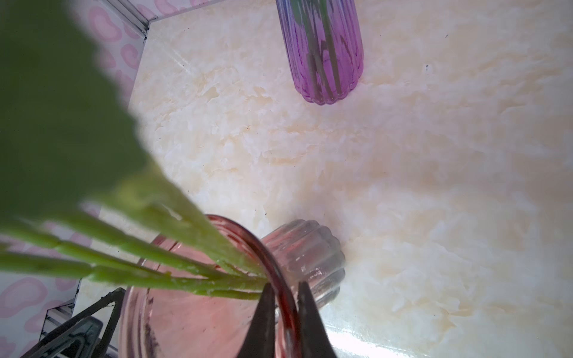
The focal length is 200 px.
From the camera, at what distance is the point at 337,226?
0.280m

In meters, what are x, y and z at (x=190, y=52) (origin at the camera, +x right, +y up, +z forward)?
(-0.218, 0.276, 0.464)

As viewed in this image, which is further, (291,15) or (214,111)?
(214,111)

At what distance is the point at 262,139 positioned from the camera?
351 mm

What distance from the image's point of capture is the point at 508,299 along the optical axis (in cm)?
20.8

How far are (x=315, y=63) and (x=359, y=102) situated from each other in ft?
0.307

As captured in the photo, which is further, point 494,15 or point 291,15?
point 494,15

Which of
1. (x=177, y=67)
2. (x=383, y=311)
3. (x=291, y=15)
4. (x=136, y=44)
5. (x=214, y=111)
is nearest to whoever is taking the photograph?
(x=291, y=15)

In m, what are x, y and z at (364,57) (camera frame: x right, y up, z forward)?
(0.125, 0.179, 0.313)

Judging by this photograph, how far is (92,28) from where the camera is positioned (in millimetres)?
499

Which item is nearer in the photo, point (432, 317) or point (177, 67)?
point (432, 317)

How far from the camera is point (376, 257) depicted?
0.842ft

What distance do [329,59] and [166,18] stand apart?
0.528 meters

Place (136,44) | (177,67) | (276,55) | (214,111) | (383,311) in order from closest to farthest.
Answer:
1. (383,311)
2. (276,55)
3. (214,111)
4. (177,67)
5. (136,44)

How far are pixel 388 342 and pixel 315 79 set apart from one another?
0.318 m

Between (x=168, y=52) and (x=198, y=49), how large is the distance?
0.096 meters

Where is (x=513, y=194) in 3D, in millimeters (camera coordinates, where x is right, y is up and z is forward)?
(254, -15, 222)

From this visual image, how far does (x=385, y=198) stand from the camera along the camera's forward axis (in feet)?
0.873

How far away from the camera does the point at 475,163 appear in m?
0.239

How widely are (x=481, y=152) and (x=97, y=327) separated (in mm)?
438

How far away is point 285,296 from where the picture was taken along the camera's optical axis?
82 millimetres

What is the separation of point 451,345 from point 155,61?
731 mm

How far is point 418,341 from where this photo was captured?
8.92 inches
